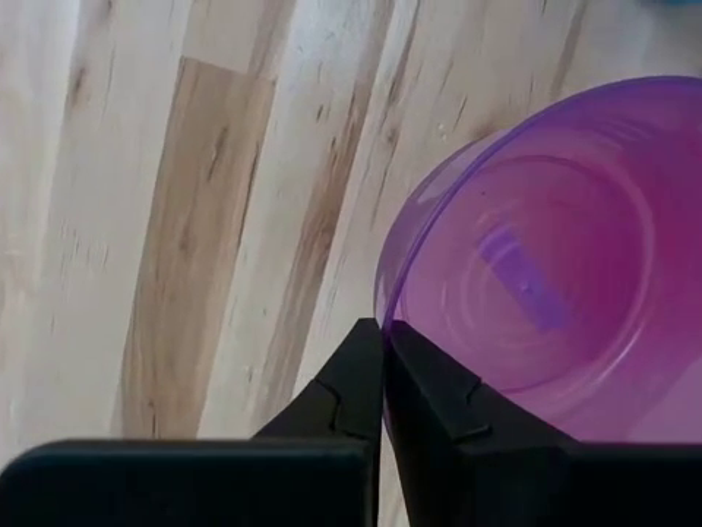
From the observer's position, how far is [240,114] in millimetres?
219

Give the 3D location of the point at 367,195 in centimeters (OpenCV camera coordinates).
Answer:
(0.8, -3.4, 23.7)

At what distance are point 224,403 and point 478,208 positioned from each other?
0.572 ft

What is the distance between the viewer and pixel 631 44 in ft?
0.800

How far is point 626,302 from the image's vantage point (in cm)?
14.9

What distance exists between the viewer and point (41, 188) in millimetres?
210

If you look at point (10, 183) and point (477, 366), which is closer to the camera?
point (477, 366)

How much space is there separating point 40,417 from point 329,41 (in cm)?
23.2

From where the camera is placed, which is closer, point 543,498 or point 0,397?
point 543,498

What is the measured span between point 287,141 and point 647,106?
15.0cm

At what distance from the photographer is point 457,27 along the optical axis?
22.8 centimetres

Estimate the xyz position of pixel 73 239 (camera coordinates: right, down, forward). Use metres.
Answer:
(-0.129, -0.011, 0.217)

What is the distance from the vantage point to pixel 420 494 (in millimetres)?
75

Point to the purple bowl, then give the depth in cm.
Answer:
(601, 264), 14.6 cm

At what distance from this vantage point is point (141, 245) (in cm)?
22.3

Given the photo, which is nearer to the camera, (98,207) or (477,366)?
(477,366)

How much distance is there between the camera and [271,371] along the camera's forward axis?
246 mm

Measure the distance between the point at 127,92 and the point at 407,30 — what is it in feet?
0.431
